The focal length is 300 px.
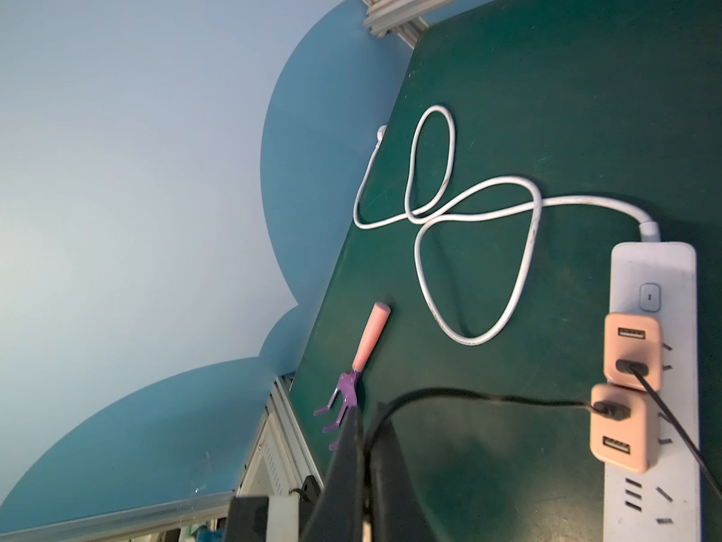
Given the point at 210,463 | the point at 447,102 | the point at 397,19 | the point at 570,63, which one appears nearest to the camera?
the point at 570,63

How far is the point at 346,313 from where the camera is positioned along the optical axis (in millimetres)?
535

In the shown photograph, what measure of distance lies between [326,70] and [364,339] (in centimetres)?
43.6

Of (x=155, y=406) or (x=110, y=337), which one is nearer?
(x=110, y=337)

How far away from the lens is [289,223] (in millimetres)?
577

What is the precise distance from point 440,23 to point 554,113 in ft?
1.01

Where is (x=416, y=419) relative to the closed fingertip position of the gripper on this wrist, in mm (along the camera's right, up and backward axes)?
(63, -122, -282)

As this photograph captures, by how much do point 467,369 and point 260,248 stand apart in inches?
16.05

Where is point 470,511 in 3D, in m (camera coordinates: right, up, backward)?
(0.107, -0.218, -0.307)

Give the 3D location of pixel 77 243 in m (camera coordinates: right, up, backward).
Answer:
(-0.416, 0.038, -0.442)

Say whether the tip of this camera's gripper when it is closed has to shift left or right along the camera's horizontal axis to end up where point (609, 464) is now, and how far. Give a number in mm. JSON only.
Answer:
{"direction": "right", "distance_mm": 171}

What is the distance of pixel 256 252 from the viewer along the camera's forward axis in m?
0.57

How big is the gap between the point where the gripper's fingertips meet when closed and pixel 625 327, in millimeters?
224

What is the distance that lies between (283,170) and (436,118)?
0.27 m

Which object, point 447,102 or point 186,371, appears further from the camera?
point 186,371

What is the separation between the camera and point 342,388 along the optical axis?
487 millimetres

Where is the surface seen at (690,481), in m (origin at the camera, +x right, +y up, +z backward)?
(0.214, -0.128, -0.205)

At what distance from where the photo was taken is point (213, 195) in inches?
19.87

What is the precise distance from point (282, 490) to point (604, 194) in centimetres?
64.5

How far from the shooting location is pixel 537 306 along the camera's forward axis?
0.969ft

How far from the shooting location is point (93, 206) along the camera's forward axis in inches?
17.19

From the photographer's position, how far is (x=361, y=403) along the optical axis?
0.46 m

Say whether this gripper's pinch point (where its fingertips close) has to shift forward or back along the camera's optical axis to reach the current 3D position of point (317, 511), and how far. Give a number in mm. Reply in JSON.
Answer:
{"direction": "back", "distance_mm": 29}

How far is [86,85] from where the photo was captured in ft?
1.28

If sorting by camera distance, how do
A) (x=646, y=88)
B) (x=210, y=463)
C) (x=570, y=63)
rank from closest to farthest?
(x=646, y=88) < (x=570, y=63) < (x=210, y=463)

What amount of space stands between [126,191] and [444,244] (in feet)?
1.54

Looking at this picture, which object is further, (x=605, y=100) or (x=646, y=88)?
(x=605, y=100)
